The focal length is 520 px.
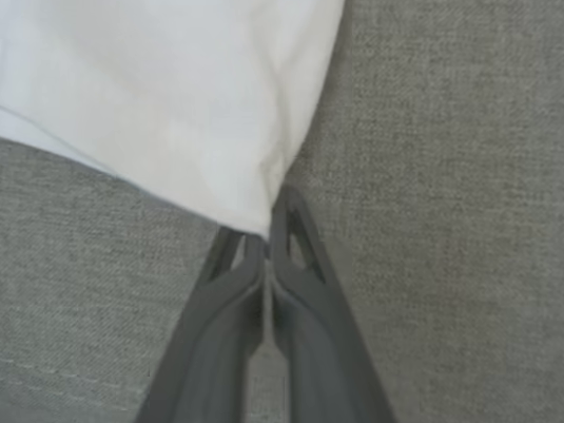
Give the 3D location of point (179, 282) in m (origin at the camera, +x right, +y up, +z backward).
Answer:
(-0.024, -0.016, -0.123)

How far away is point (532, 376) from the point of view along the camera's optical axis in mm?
110

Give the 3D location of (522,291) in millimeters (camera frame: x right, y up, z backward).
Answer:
(50, -16, -109)

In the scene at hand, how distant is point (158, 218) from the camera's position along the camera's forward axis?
0.123 meters

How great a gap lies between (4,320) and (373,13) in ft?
0.397

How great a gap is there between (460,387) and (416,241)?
0.032m

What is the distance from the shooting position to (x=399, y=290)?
0.114m

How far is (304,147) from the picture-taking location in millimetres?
115

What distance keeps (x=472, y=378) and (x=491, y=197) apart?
0.038 meters

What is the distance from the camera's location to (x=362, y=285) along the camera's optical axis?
0.115m

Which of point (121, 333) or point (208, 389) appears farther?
point (121, 333)

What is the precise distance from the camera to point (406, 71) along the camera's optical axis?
0.110 metres

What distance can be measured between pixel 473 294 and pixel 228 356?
0.063 meters

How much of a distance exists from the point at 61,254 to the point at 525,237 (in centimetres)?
10.7

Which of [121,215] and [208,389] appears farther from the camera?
[121,215]

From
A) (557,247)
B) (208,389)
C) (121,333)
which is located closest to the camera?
(208,389)

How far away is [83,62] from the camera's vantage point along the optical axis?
11.7 cm

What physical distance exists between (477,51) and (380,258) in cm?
4.9

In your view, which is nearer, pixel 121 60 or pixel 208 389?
pixel 208 389

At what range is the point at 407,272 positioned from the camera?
0.370 ft

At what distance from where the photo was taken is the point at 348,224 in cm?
11.4

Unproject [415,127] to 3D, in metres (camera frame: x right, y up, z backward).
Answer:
(0.029, 0.018, -0.110)

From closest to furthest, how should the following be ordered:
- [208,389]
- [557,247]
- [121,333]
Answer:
[208,389]
[557,247]
[121,333]
